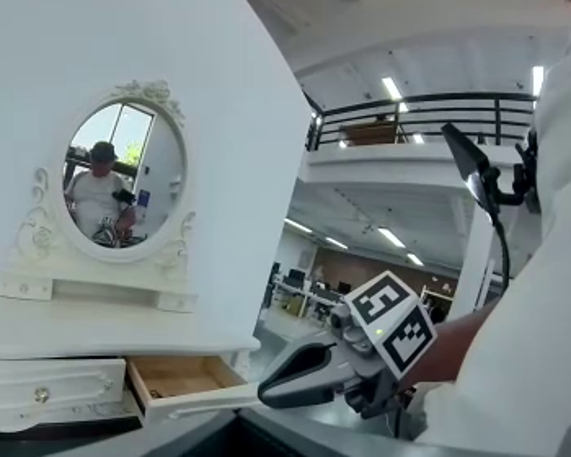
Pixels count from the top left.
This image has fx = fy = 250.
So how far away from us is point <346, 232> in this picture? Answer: 5.70 m
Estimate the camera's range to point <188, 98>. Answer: 1.01 m
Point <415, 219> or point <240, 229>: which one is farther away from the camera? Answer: point <415, 219>
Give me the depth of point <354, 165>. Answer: 3.76 m
